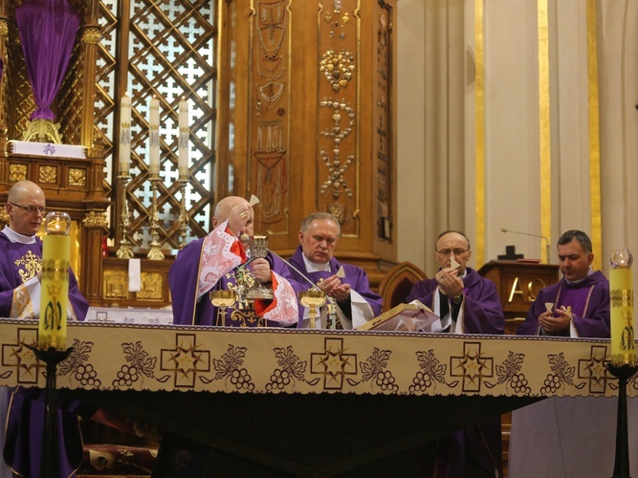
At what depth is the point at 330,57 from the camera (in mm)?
8430

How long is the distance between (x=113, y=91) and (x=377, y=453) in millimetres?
5788

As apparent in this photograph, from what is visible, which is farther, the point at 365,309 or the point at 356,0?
the point at 356,0

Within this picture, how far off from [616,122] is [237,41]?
10.4ft

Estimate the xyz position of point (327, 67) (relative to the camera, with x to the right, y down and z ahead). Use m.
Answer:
(0.07, -1.37, 8.41)

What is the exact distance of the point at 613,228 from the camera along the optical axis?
8.34 m

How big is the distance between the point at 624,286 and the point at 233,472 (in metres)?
1.57

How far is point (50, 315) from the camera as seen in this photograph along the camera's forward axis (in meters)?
3.29

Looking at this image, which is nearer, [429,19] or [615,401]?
[615,401]

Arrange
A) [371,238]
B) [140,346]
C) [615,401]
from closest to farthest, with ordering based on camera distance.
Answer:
[140,346] → [615,401] → [371,238]

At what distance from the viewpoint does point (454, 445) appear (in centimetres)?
535

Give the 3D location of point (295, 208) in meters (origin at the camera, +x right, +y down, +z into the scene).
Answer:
(-0.19, -0.24, 8.27)

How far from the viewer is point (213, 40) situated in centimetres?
933

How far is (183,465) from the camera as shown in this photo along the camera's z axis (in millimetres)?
3952

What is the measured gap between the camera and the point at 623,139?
8.41 meters

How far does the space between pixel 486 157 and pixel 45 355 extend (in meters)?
6.34

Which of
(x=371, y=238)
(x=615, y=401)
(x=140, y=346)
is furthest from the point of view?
(x=371, y=238)

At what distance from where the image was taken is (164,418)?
370cm

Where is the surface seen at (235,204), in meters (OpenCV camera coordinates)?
(-0.40, -0.17, 5.07)

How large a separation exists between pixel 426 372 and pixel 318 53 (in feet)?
16.7

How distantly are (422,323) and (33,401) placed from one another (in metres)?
1.93

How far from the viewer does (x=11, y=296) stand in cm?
460

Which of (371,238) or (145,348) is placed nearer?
(145,348)
